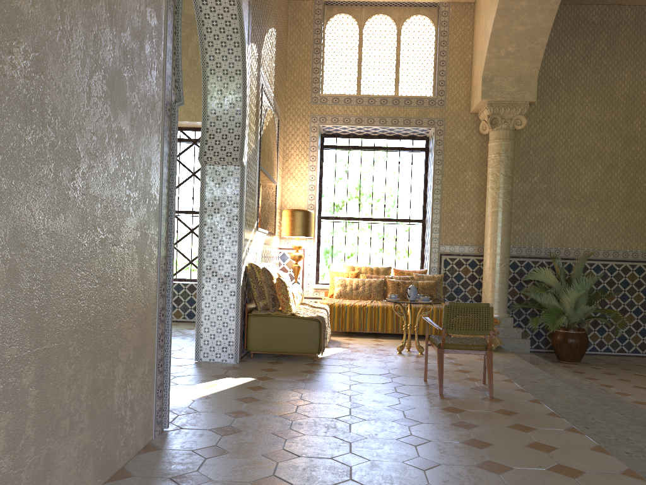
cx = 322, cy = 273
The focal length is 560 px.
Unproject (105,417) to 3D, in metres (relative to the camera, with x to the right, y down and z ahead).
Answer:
(-1.57, 1.04, 4.04)

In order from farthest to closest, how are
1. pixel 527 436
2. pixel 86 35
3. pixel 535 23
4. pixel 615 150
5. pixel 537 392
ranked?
pixel 615 150 > pixel 535 23 > pixel 537 392 > pixel 527 436 > pixel 86 35

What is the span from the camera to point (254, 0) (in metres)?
9.14

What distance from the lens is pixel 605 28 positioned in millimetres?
13275

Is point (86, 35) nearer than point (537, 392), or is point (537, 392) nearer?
point (86, 35)

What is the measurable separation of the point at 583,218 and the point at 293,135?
7.28 m

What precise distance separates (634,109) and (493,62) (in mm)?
3975

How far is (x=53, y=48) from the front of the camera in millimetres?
3158

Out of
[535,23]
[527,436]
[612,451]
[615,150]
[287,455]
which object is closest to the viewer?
[287,455]

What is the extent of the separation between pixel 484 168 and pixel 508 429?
8.95 m

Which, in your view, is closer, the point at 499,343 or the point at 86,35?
the point at 86,35

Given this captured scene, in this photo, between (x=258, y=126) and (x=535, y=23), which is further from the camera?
(x=535, y=23)

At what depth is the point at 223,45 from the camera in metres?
8.43

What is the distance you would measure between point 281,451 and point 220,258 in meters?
4.48

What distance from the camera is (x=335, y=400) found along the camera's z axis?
6.75 m

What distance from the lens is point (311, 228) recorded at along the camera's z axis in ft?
41.9

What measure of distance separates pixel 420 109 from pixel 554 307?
18.4 feet

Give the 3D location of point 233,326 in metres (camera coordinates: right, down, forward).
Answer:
(-1.42, 0.84, 8.81)

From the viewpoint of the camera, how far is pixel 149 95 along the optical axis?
4.67 meters

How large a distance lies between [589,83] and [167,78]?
38.3 ft

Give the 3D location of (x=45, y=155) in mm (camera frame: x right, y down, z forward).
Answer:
(-1549, -663, 3121)

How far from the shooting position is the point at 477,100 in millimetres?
12733

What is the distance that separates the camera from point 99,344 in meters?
3.89
